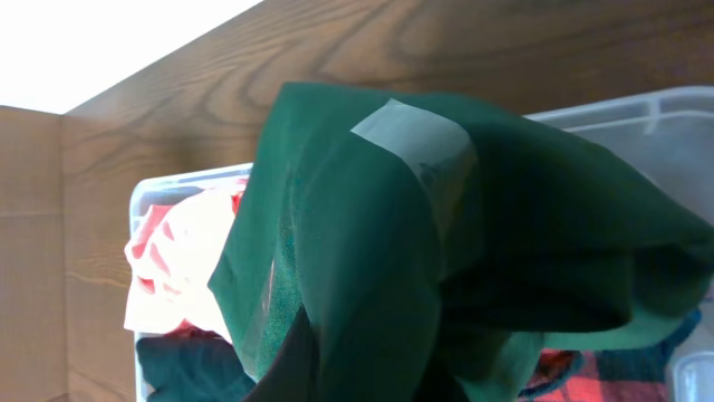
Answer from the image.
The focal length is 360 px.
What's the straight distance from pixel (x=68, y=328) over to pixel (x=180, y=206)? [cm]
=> 70.8
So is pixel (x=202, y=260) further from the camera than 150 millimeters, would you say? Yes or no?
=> yes
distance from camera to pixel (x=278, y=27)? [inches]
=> 15.8
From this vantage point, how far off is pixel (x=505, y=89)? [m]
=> 0.269
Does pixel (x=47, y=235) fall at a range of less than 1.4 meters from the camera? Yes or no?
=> yes
